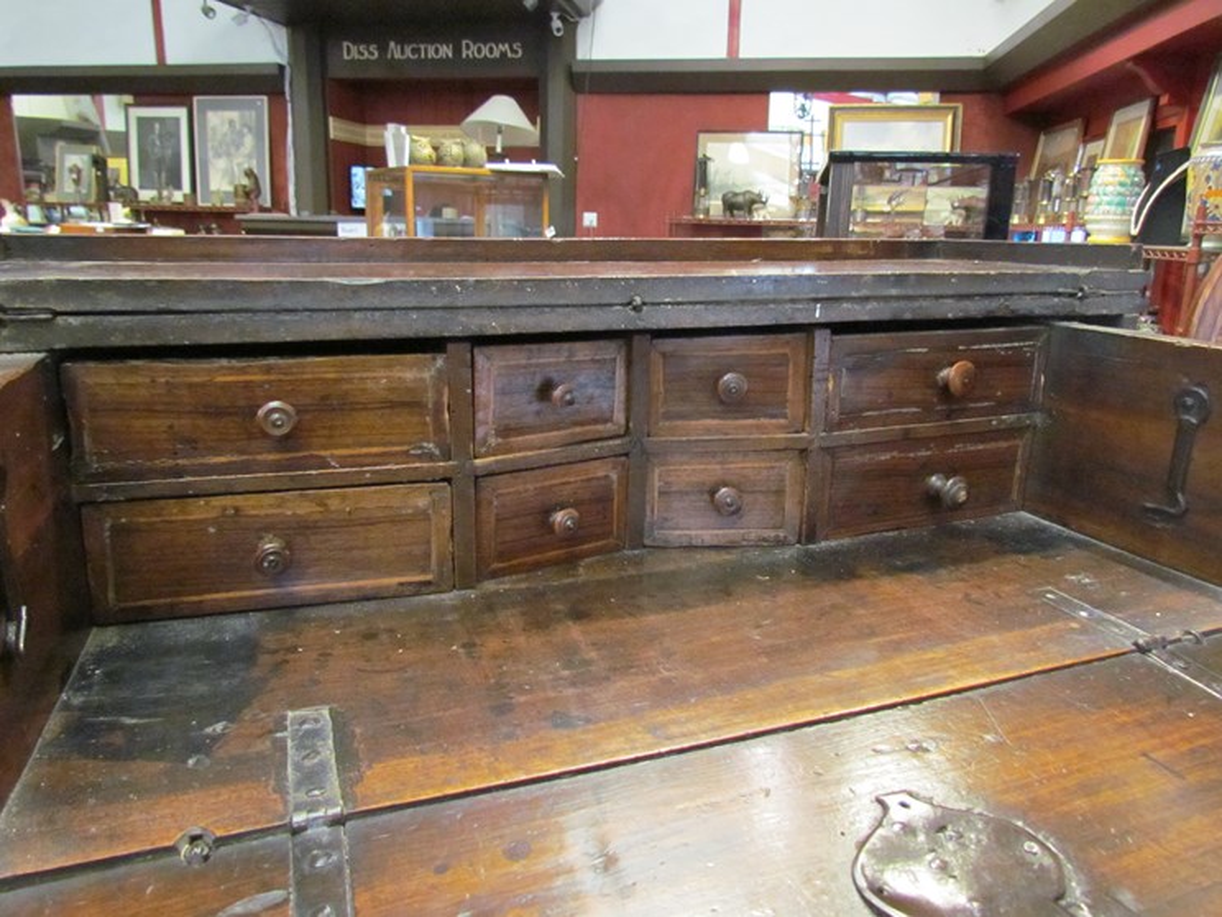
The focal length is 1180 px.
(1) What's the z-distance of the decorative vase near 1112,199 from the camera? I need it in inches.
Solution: Roughly 181.1 inches.
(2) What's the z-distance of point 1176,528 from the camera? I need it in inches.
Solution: Roughly 108.3 inches.
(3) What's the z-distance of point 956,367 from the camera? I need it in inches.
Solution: Roughly 111.1 inches.
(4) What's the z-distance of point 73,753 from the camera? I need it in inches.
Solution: Roughly 91.5 inches.
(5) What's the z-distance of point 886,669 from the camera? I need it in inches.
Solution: Roughly 98.4 inches.
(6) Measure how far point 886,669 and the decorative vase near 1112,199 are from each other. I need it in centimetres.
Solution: My estimate is 289.6 centimetres.
